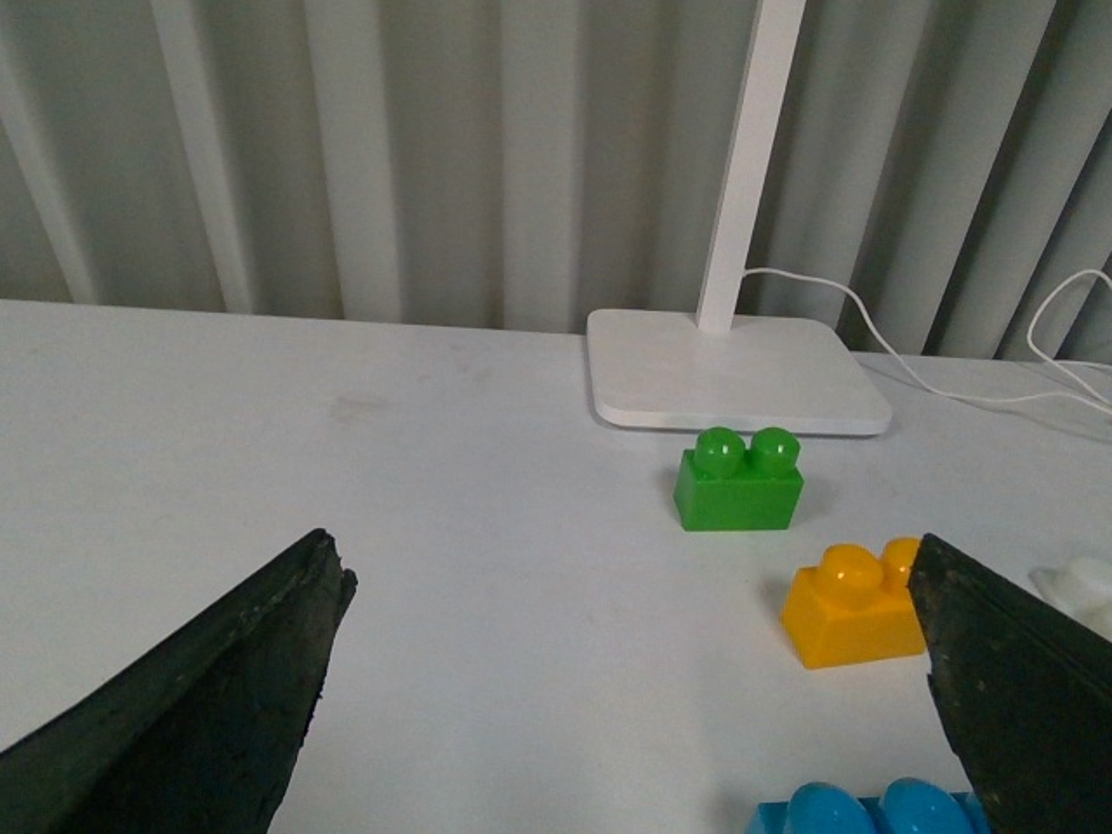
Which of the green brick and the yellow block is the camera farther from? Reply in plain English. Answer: The green brick is the farther one.
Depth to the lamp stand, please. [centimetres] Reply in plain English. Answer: 54.0 centimeters.
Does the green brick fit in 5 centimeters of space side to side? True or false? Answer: false
